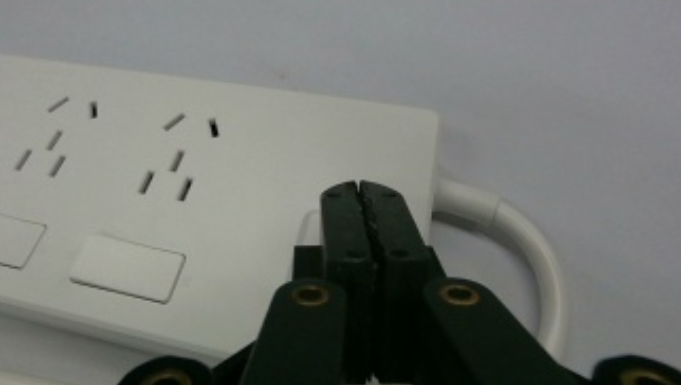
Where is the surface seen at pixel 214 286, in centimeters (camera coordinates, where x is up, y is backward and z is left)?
(-2.4, -11.7, 3.3)

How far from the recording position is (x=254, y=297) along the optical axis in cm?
11.5

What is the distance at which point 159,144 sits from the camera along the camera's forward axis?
0.14 m

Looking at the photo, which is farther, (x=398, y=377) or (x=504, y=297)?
(x=504, y=297)

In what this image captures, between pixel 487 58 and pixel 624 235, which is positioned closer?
pixel 624 235

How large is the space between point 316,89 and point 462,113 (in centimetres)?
5.7

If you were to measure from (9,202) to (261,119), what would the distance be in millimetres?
79

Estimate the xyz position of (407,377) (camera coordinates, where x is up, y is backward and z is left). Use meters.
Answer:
(-0.031, -0.078, -0.011)

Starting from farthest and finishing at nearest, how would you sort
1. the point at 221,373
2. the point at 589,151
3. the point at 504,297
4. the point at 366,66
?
the point at 366,66 > the point at 589,151 > the point at 504,297 > the point at 221,373

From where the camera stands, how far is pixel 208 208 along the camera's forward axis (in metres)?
0.13

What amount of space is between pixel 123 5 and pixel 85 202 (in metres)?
0.13

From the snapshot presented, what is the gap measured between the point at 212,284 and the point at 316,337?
6.4 centimetres

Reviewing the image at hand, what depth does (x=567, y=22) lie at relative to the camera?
0.20m

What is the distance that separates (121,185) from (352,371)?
0.09 m

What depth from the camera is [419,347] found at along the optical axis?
73mm

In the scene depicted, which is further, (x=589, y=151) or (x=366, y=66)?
(x=366, y=66)

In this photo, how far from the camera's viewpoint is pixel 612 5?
0.664 feet

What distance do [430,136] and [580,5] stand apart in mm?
119

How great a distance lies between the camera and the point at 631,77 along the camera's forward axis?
0.594 feet

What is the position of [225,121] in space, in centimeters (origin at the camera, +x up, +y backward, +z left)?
(2.3, -14.5, 3.7)

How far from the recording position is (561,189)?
157 mm

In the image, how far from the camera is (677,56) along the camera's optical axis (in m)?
0.19

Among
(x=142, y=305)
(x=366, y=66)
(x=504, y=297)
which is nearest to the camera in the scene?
(x=142, y=305)
